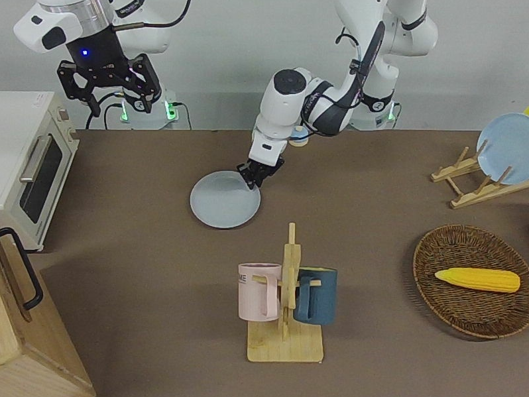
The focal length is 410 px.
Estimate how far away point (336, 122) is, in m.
0.890
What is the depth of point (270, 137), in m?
0.911
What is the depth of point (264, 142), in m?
0.918
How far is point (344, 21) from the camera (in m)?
0.855
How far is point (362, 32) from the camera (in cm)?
83.9
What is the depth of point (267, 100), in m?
0.851
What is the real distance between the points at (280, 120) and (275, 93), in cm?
6.1
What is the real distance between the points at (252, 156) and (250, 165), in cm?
10.2
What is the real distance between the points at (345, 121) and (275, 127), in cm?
15.9
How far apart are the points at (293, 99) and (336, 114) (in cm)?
10.9
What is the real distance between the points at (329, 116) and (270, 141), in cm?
14.0
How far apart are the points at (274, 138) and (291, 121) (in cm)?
5.7
